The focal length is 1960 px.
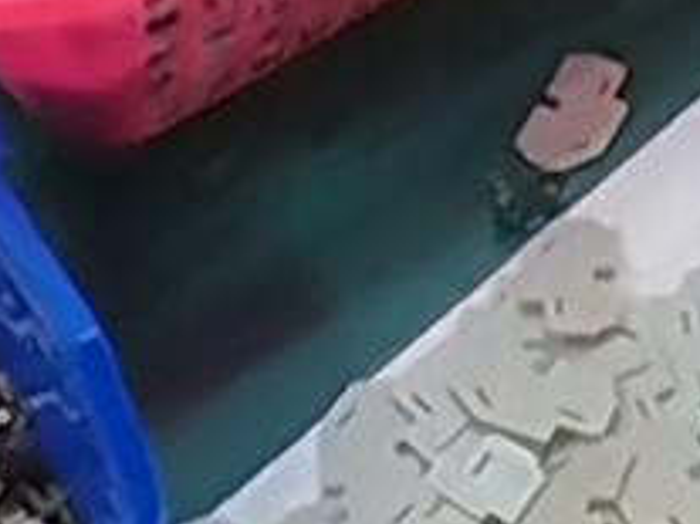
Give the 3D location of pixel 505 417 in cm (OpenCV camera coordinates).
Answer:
(2.5, 2.5, 31.0)

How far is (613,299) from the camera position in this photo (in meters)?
0.32

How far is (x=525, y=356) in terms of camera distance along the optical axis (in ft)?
1.04

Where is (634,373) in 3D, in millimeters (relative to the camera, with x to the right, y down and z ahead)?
(46, 18, 314)

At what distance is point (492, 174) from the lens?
14.47 inches

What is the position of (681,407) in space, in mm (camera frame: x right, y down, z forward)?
(53, 23, 310)

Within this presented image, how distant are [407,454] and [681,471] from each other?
0.143 ft

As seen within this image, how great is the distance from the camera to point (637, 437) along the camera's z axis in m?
0.31

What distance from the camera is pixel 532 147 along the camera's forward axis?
37.3 cm

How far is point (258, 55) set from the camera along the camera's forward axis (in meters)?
0.37

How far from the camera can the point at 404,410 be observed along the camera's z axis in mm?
315

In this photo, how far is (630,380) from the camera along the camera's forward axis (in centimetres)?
31.4

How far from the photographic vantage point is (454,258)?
0.36m
